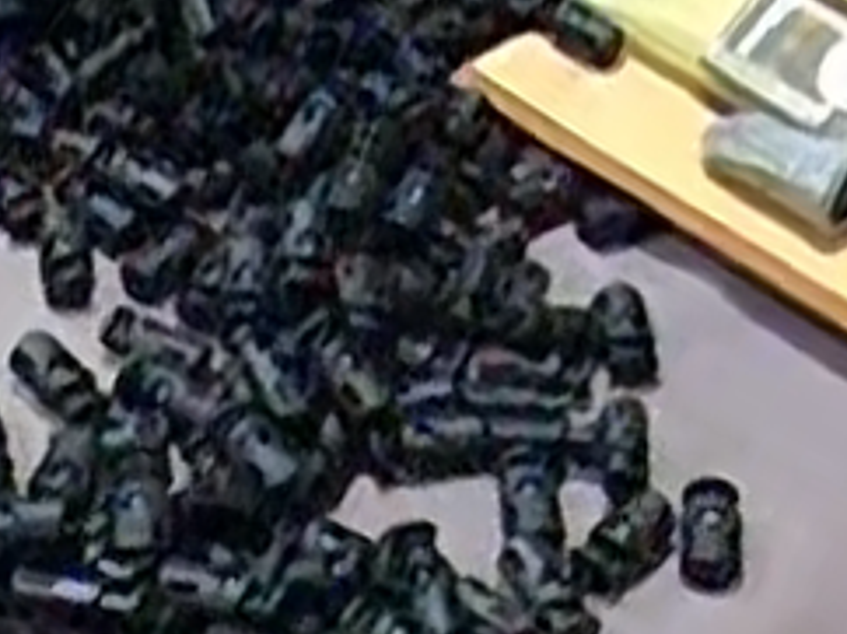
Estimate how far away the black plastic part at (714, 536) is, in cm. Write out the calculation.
Edges: (710, 477), (710, 596)
Physical span ≈ 2.7 cm
Span in pixels = 596 - 477 = 119 px
Focal length ≈ 2040 px
Depth = focal length * physical span / span in pixels = 2040 * 2.7 / 119 = 46.3 cm
